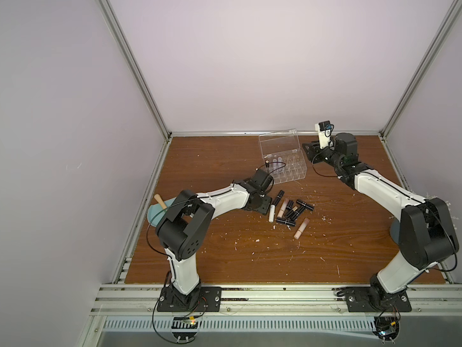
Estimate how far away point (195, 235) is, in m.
0.49
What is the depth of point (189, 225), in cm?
49.3
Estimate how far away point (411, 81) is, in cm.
101.0
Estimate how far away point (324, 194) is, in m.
1.00
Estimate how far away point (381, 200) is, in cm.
57.0
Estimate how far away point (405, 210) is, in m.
0.48
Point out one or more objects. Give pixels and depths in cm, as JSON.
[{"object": "black lipstick", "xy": [293, 217], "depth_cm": 91.7}, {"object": "black lipstick", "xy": [281, 193], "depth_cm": 98.7}]
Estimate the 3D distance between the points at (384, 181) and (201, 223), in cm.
45.9
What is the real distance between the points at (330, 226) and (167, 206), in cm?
67.3
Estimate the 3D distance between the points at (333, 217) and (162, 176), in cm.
79.1
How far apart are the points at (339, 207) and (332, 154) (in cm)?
31.1
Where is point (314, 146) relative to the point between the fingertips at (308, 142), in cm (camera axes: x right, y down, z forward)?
0.2, 1.7, -10.4
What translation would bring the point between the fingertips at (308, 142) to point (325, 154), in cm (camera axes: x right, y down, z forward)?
3.5, 4.6, -11.6
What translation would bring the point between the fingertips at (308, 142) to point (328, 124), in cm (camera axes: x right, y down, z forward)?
4.6, -5.6, -11.8
